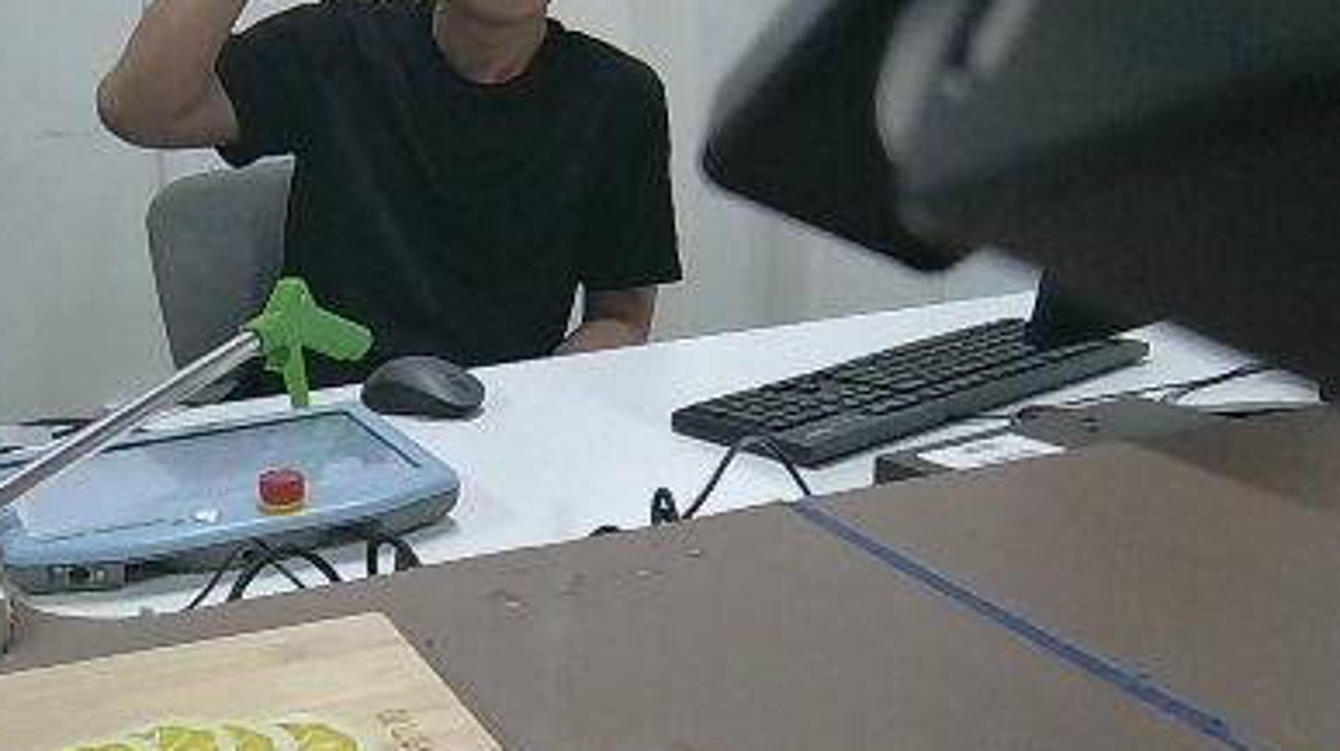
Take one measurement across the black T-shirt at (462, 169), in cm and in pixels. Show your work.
Physical size ≈ 41.4 cm
Endpoints: (291, 192), (665, 144)
Apparent size = √((665 − 291)² + (192 − 144)²) = 377 px
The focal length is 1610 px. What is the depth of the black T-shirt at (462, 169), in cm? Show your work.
Distance from the camera = focal length × physical size ÷ apparent size = 1610 × 41.4 ÷ 377 = 176.8 cm
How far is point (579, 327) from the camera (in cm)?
183.2
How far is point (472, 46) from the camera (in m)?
1.681
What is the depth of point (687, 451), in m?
1.196
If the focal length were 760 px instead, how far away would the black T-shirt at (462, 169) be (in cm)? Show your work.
Distance from the camera = focal length × physical size ÷ apparent size = 760 × 41.4 ÷ 377 = 83.5 cm
